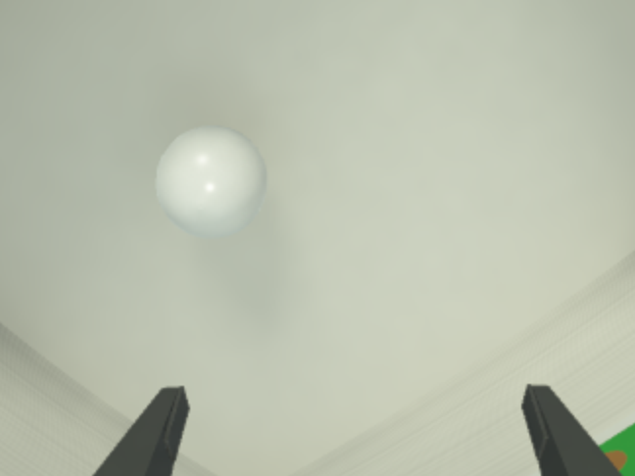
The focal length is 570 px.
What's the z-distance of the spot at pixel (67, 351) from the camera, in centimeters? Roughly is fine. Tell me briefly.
From where the picture was taken, the spot at pixel (67, 351) is about 24 cm away.

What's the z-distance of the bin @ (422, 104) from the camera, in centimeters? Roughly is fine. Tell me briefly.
From where the picture was taken, the bin @ (422, 104) is about 18 cm away.

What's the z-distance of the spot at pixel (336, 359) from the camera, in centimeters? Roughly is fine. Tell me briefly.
From where the picture was taken, the spot at pixel (336, 359) is about 23 cm away.

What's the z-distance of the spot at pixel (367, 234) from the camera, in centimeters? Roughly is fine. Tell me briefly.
From where the picture was taken, the spot at pixel (367, 234) is about 21 cm away.

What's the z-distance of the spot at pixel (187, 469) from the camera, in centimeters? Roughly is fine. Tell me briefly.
From where the picture was taken, the spot at pixel (187, 469) is about 26 cm away.

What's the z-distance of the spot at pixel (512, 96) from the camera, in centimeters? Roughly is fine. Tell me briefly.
From where the picture was taken, the spot at pixel (512, 96) is about 18 cm away.

